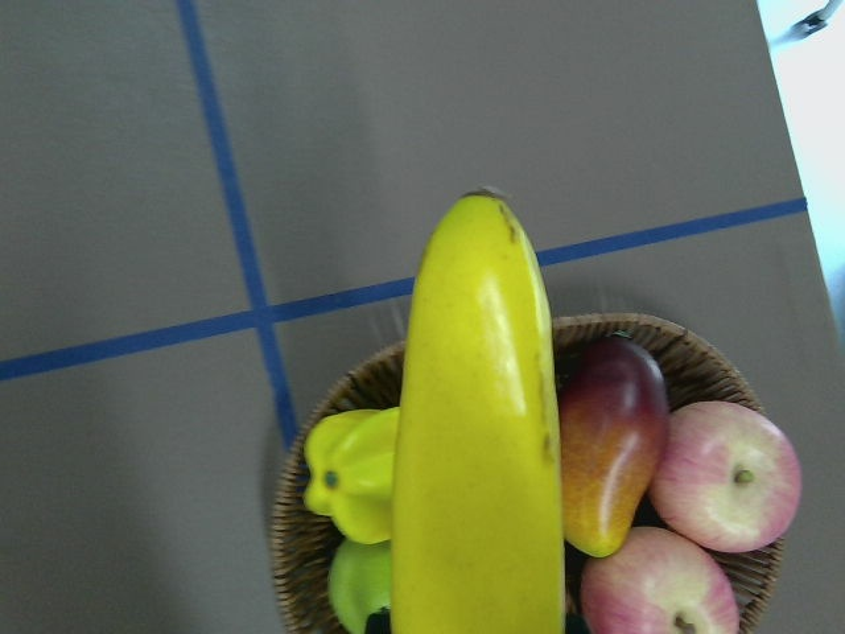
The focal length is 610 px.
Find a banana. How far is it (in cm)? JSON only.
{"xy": [477, 469], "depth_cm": 12.6}
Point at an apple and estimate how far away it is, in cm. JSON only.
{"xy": [726, 485], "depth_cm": 32.9}
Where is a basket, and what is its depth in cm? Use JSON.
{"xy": [306, 538], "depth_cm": 32.7}
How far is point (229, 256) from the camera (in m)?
0.352
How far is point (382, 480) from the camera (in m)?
0.277
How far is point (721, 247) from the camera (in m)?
0.432
